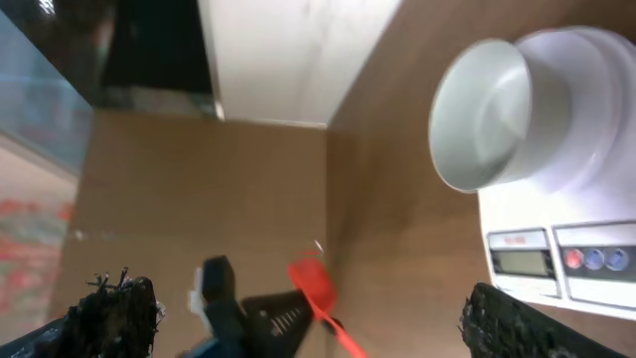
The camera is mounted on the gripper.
Input: what's the forward distance to the scale at (559, 214) from the fingertips along the gripper's pointing direction
(in millimeters)
Output: 144mm ahead.
Input: is the scale at (559, 214) left of the jaws
Output: no
